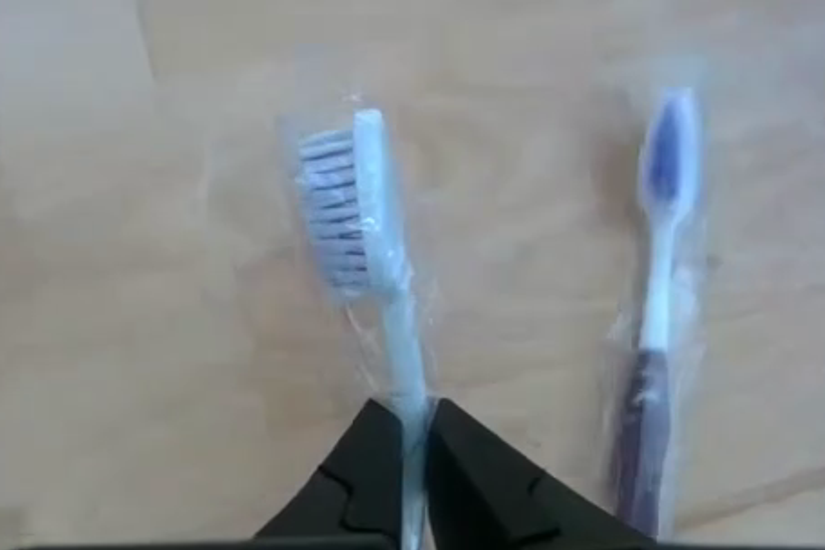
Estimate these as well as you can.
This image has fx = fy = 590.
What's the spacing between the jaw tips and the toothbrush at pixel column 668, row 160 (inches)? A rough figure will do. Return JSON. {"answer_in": 4}
